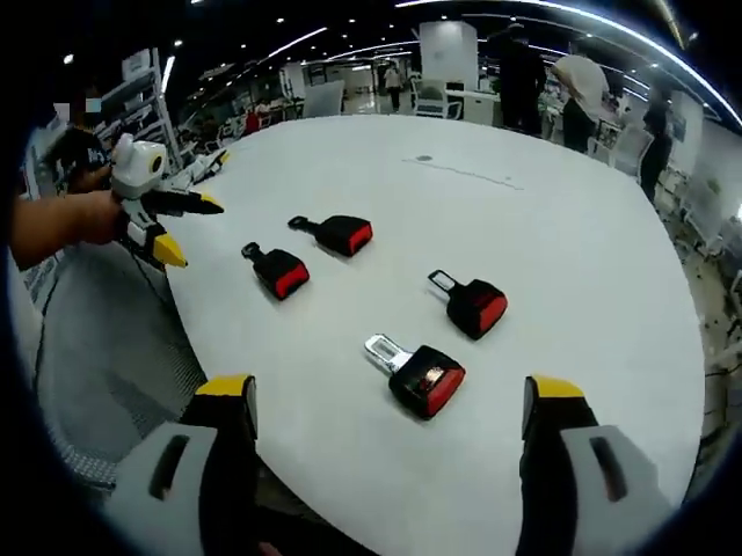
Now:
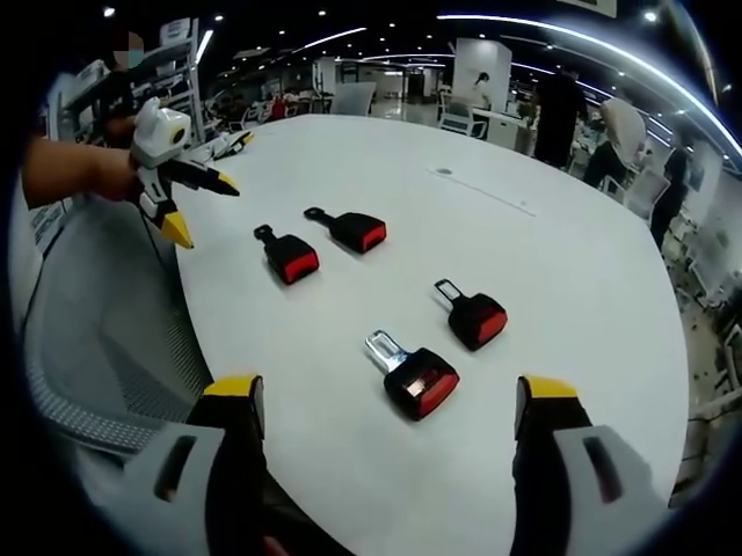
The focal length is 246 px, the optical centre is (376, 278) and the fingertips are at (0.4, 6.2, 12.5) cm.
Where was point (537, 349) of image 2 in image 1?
[541, 328]
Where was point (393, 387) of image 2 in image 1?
[399, 389]
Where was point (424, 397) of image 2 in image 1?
[432, 395]
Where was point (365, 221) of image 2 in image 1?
[350, 223]
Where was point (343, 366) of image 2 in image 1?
[346, 374]
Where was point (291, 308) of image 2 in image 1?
[287, 323]
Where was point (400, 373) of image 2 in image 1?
[404, 374]
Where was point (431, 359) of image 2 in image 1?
[434, 357]
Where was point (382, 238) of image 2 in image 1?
[368, 237]
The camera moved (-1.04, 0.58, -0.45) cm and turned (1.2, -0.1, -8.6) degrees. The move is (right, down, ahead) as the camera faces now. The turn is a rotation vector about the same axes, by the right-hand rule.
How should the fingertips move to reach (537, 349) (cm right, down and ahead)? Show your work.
In image 1: (541, 328)
Lens distortion: too large to triangulate
Estimated depth ~ 22.4 cm
Right of the camera ~ 18.0 cm
Down from the camera ~ 7.9 cm
From the fingertips = (right, down, depth) - fingertips = (18.0, 7.9, 22.4) - (0.4, 6.2, 12.5) = (17.6, 1.7, 9.9) cm
Between the fingers? no
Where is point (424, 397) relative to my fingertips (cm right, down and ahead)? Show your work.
In image 1: (432, 395)
Lens distortion: too large to triangulate
Estimated depth ~ 17.3 cm
Right of the camera ~ 3.8 cm
Down from the camera ~ 9.3 cm
From the fingertips = (right, down, depth) - fingertips = (3.8, 9.3, 17.3) - (0.4, 6.2, 12.5) = (3.4, 3.1, 4.8) cm
Between the fingers? no
